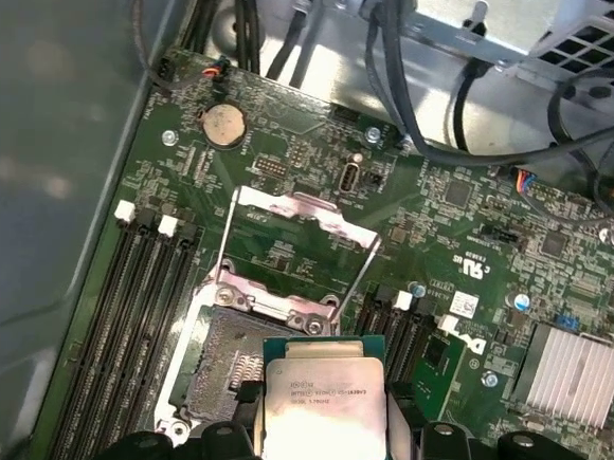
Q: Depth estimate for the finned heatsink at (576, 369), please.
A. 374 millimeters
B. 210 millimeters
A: B
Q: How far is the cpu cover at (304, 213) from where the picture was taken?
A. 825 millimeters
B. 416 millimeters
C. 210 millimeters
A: C
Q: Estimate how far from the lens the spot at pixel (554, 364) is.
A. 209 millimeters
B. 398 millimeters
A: A
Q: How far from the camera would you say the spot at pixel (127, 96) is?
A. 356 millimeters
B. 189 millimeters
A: B
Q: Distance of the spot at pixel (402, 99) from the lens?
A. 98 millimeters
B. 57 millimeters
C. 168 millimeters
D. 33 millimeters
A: C
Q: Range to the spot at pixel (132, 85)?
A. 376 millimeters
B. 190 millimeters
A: B
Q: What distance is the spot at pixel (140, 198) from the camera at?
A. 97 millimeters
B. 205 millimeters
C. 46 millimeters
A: B
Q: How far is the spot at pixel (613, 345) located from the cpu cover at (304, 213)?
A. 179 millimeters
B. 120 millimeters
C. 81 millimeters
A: A
